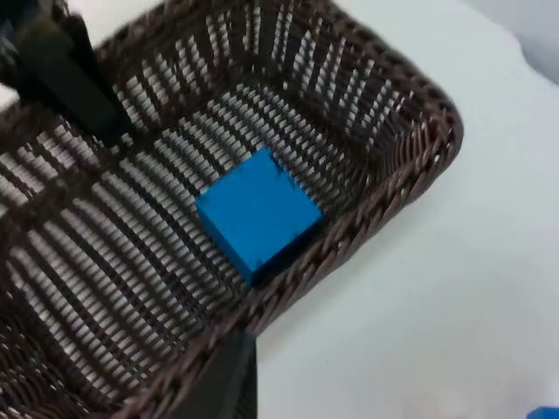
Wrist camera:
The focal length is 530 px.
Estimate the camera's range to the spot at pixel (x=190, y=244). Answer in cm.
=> 47.2
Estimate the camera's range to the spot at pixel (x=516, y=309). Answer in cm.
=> 45.1
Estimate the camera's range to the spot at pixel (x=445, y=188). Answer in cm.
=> 51.4
